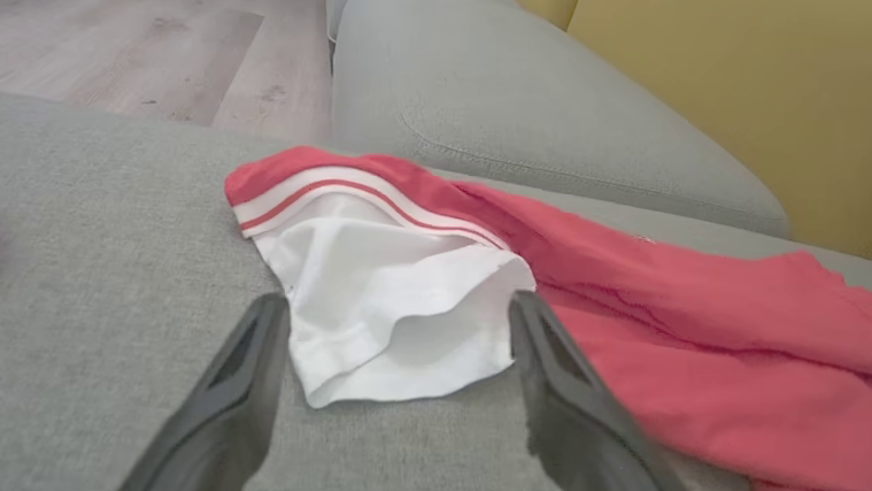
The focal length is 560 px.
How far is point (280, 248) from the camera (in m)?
0.258
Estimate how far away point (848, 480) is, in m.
0.204
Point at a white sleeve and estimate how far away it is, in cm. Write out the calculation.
Position in the image: (383, 308)
Endpoints: (353, 165), (442, 396)
Size in the image = sqrt((442 - 353)**2 + (396 - 165)**2) = 248 px
Actual size ~ 11.3 cm
Depth = focal length * actual size / size in the image = 560 * 11.3 / 248 = 25.5 cm
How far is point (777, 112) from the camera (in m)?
0.822
